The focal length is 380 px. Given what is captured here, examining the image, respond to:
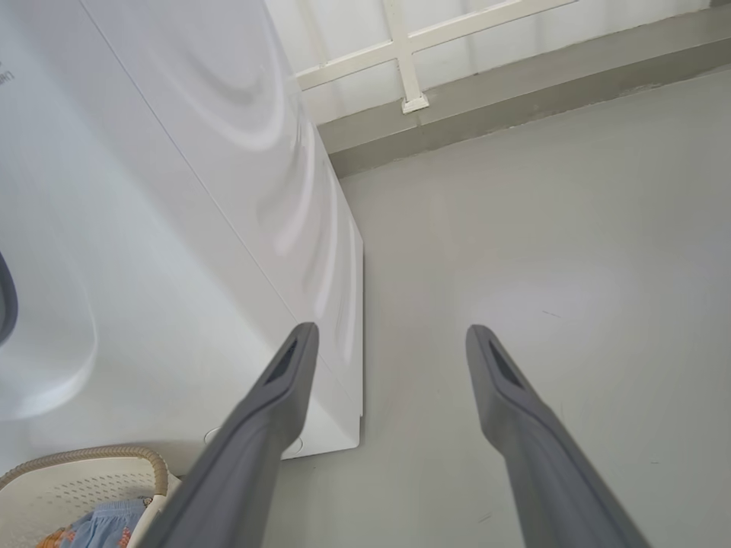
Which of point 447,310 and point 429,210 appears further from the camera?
point 429,210

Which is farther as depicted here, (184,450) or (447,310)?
(447,310)

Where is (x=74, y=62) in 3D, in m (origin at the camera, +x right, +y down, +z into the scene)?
(-0.142, -0.103, 0.184)

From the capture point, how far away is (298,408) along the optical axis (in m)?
0.09

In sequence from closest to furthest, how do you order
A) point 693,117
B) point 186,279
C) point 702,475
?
point 186,279
point 702,475
point 693,117

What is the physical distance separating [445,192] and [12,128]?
0.73 metres

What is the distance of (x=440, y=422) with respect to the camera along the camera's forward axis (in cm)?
45.4

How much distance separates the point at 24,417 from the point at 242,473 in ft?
1.56

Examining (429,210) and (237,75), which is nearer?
(237,75)

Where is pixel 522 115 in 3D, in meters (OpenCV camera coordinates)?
(0.384, -0.388, 0.909)

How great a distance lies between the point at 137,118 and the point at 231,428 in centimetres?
21.4

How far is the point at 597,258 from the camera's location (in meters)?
0.55

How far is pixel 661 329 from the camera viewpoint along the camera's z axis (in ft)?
1.44

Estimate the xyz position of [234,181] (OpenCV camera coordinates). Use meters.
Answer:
(-0.105, -0.074, 0.308)

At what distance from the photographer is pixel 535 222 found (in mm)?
650

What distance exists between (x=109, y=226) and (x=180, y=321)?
8.7 centimetres

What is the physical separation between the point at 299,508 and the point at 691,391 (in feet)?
1.47

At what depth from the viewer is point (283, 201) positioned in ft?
1.31

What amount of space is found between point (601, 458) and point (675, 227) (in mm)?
380

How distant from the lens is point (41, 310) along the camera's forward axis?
305 mm

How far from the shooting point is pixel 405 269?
2.226 ft

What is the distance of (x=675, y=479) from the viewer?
1.092ft

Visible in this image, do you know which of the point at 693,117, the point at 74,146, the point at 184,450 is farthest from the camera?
the point at 693,117
